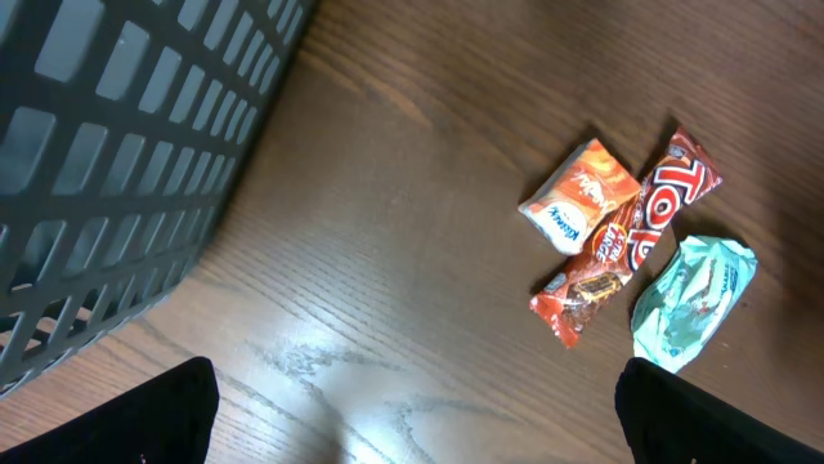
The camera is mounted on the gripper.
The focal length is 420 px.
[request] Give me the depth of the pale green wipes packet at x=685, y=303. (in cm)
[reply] 30.5
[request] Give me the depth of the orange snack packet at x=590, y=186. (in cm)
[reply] 29.5
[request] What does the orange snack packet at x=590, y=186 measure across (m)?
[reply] 0.045
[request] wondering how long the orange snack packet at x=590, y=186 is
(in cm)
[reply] 7.4
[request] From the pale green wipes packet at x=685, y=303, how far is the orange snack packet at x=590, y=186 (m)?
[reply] 0.114
